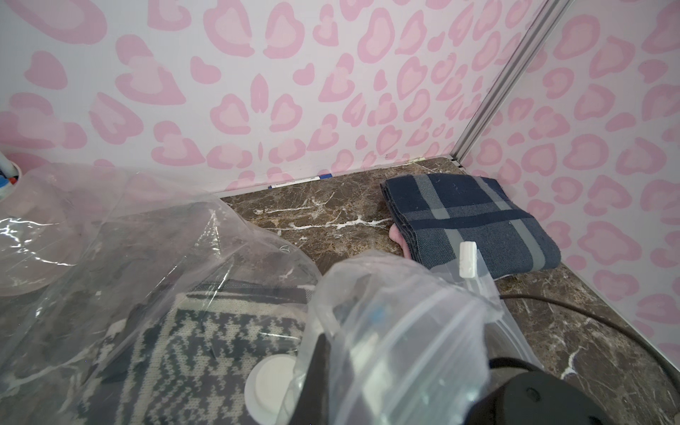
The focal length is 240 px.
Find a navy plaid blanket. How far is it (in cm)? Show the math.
Location: (447, 210)
Edge pixels: (391, 213), (549, 236)
Size in pixels = sqrt((549 - 391)^2 + (236 - 213)^2) = 160 px
True size: about 29.4 cm
Distance = focal length * true size / size in pixels = 240 * 29.4 / 160 = 44.1 cm
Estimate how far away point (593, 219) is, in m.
0.520
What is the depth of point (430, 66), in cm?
47.9
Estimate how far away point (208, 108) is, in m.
0.349
